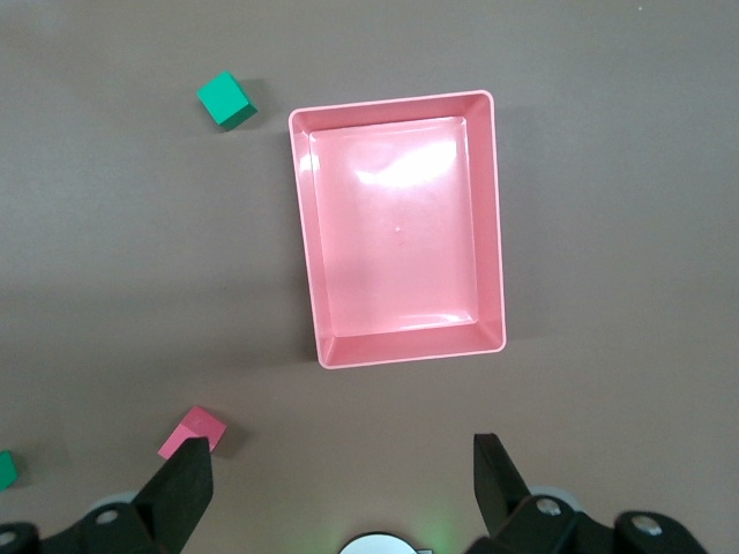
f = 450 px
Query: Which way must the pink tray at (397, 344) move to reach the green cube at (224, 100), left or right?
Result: left
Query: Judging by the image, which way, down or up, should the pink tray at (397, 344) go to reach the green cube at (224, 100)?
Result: up
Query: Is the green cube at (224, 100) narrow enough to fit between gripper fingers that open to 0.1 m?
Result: Yep
